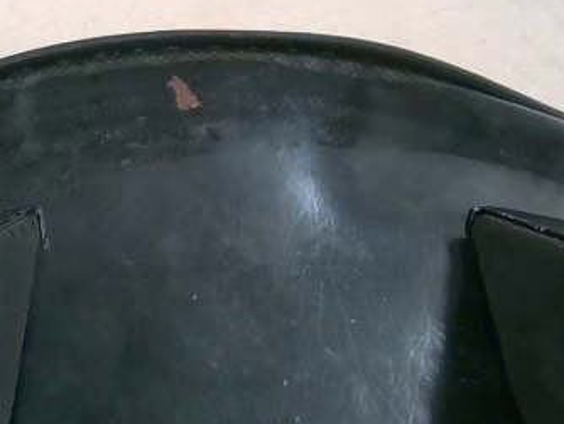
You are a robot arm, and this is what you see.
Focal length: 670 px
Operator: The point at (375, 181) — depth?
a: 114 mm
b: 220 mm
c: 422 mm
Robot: a
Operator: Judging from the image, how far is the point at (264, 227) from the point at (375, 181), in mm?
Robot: 20 mm
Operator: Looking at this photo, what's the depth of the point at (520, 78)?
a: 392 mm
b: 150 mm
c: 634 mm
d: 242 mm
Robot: b
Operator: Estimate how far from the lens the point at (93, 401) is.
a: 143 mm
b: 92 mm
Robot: b
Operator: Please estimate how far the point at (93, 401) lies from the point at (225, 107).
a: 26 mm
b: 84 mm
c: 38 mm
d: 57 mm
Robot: d
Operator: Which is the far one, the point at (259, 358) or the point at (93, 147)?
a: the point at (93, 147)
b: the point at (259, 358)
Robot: a
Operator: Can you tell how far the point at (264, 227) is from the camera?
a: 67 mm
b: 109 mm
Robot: b
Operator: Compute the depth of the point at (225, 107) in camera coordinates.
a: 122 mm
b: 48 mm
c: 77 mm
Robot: a
